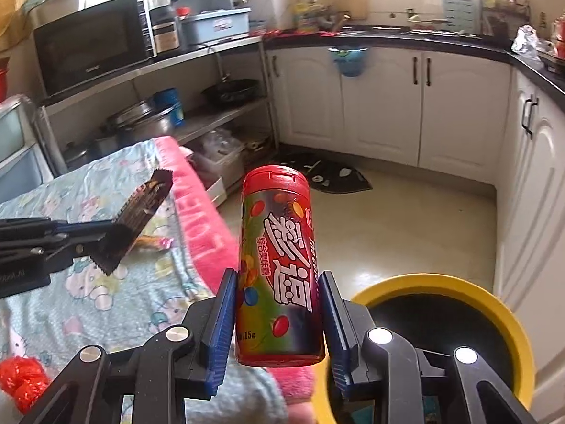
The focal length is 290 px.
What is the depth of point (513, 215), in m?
0.706
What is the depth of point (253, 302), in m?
0.105
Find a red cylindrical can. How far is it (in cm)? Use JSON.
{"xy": [279, 329], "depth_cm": 9.7}
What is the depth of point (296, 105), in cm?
159.7
